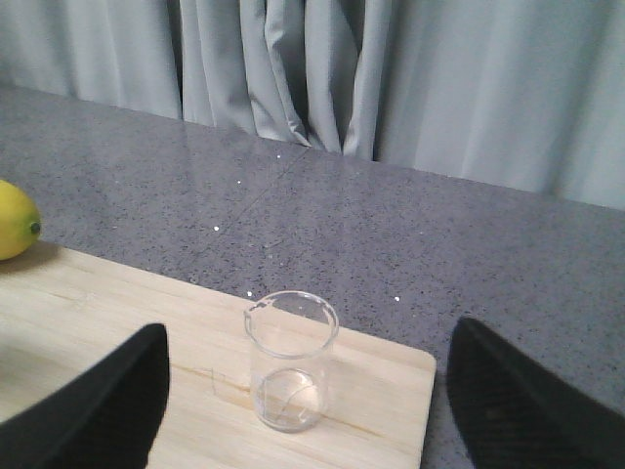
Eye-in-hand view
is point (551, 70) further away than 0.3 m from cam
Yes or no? yes
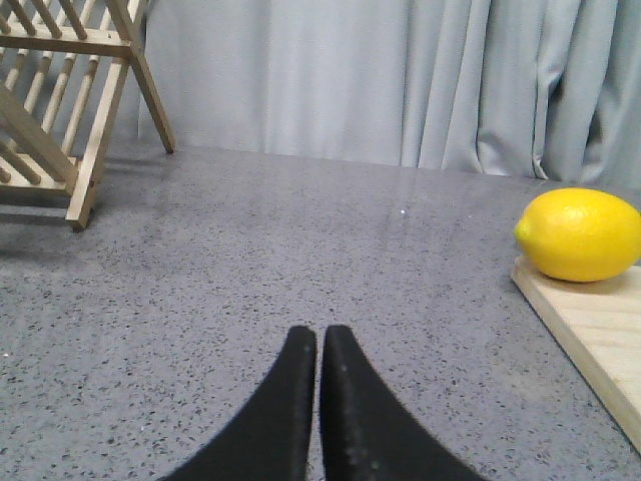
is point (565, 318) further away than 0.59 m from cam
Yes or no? no
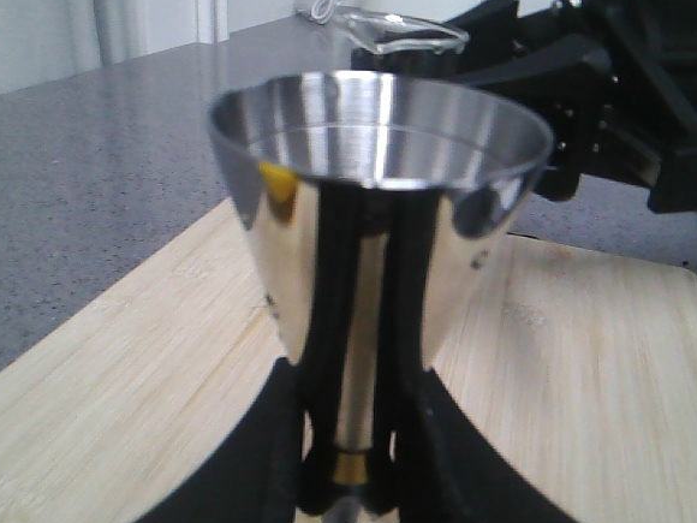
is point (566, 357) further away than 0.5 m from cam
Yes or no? no
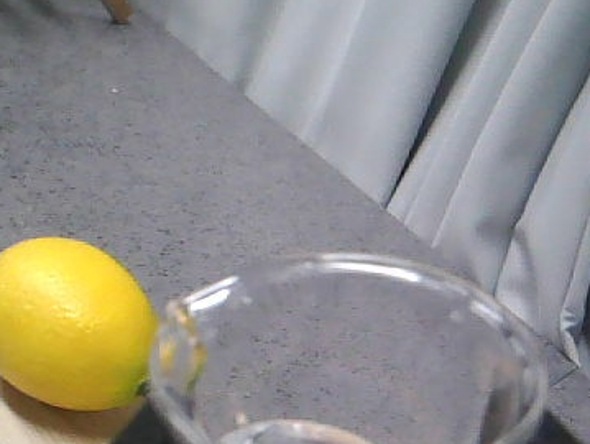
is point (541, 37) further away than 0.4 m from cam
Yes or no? yes
